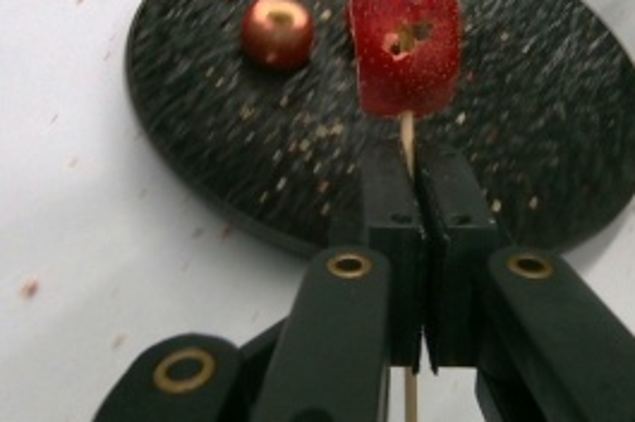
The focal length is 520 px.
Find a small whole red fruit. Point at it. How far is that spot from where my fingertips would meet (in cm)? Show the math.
Where the fingertips would meet: pixel (399, 188), depth ≈ 11.4 cm
Small whole red fruit: pixel (279, 37), depth ≈ 20.1 cm
Forward = object depth − fingertip depth = 20.1 − 11.4 = 8.7 cm
Right of the fingertips ≈ -3.9 cm
Down from the fingertips ≈ -5.3 cm
Straight-line distance = √(forward² + right² + down²) = √(8.7² + (-3.9)² + (-5.3)²) = 10.9 cm
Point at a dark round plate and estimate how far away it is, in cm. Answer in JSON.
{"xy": [259, 135], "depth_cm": 18.5}
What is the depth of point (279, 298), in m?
0.161
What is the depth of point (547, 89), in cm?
22.3
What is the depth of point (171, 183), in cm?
18.2
